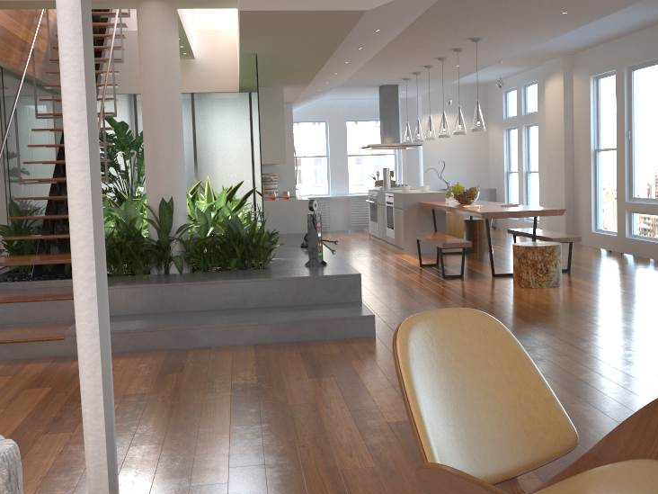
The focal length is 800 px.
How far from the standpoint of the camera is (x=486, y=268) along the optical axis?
9030 millimetres

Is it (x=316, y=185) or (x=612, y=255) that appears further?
(x=316, y=185)

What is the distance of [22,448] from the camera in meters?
3.56

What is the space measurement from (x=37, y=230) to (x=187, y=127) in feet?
11.0

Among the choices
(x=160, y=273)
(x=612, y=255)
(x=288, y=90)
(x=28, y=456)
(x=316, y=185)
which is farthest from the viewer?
(x=316, y=185)

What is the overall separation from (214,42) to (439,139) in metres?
5.82

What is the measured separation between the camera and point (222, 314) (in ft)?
19.2

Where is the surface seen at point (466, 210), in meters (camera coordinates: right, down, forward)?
(1.48, -0.40, 8.57)

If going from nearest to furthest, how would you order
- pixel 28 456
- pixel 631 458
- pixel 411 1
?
pixel 631 458 < pixel 28 456 < pixel 411 1

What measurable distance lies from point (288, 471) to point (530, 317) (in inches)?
134

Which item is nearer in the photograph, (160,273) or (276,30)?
(276,30)

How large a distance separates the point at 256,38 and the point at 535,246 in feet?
10.4

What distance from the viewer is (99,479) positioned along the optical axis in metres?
2.66

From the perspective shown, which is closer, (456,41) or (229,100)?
(456,41)

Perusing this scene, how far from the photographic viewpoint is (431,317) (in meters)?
2.38

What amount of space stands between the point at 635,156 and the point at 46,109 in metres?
7.17

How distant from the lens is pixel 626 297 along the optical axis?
6775mm

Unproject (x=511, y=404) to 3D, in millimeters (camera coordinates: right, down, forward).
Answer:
(535, 462, 2334)

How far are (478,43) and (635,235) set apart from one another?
319cm

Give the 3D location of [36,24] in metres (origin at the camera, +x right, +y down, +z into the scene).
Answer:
(-3.19, -2.42, 8.76)

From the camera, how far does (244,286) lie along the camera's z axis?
6064 mm

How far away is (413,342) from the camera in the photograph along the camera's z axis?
2274 mm

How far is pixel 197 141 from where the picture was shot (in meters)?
10.8
